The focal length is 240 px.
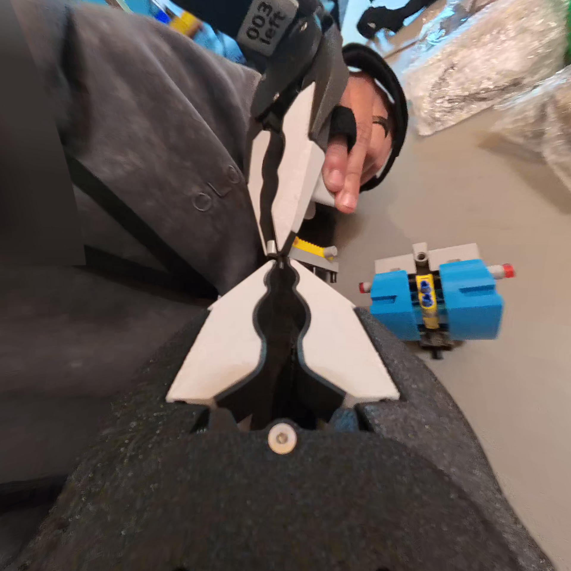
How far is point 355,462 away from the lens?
0.156 feet

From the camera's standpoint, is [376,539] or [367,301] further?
[367,301]

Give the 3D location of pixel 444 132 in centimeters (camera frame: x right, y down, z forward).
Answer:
(20.9, -20.2, 31.5)

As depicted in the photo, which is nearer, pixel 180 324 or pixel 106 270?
pixel 106 270

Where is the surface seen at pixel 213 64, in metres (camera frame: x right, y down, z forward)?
(-0.081, -0.249, 0.270)

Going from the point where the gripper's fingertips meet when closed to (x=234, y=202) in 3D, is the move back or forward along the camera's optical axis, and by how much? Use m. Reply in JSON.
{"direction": "forward", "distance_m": 0.145}

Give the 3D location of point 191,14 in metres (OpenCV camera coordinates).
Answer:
(-0.058, -0.168, 0.149)

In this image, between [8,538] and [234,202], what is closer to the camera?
[8,538]

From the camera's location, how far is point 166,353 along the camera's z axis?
0.08m

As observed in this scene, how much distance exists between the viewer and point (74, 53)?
0.20 metres

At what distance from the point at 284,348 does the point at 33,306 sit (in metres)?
0.22

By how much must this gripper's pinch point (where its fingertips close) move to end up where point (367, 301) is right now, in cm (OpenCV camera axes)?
(9.5, 3.4, 12.1)

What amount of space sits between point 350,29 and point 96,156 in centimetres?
68.8

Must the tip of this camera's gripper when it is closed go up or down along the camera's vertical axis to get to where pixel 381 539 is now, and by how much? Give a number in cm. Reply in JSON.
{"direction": "down", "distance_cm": 5.6}

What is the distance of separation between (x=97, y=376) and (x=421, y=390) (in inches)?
9.16

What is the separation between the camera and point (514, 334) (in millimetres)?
197

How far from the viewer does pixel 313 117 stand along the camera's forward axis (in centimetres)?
13.4

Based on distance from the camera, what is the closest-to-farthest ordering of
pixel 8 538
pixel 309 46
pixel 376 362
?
pixel 376 362 → pixel 309 46 → pixel 8 538

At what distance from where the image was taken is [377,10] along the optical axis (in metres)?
0.47

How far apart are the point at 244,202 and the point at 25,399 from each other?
10.39 inches

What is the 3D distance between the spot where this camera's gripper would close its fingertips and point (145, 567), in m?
0.13

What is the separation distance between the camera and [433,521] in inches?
1.60

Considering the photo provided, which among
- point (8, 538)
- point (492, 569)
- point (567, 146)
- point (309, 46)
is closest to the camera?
point (492, 569)

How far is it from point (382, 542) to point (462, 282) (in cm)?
12.7

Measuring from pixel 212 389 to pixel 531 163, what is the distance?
0.36 meters

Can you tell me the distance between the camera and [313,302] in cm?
9.8

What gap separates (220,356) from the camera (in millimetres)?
75
